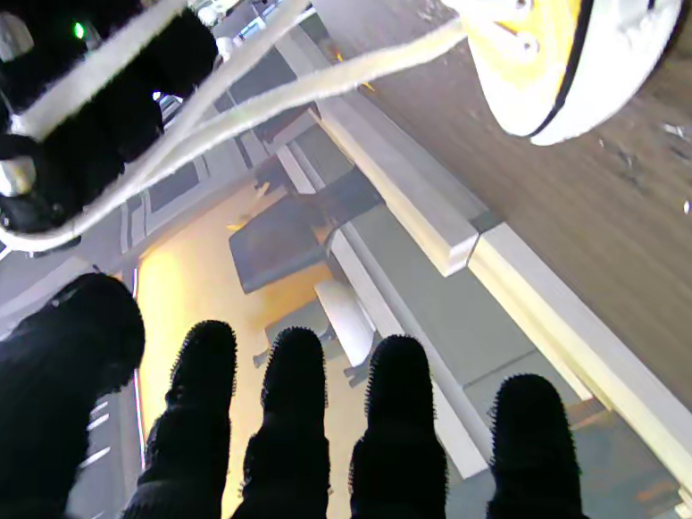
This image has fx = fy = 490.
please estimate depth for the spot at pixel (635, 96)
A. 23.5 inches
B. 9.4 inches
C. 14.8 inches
B.
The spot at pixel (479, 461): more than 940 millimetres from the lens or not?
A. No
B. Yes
A.
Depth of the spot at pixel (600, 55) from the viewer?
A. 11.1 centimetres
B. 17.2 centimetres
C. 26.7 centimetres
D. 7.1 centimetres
B.
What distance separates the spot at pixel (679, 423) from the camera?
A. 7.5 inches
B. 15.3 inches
B.
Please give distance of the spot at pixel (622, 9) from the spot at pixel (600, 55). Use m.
0.015 metres
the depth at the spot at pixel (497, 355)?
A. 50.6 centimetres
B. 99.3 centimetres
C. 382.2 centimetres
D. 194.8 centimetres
A.
